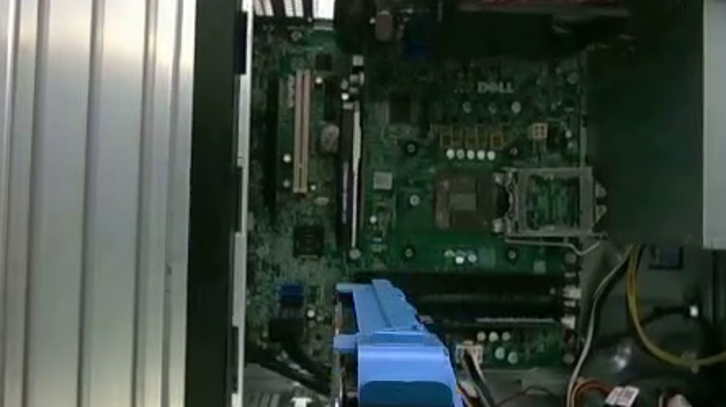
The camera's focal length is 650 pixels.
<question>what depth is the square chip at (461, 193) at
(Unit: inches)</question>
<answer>18.4</answer>
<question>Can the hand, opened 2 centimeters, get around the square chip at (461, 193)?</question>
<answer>no</answer>
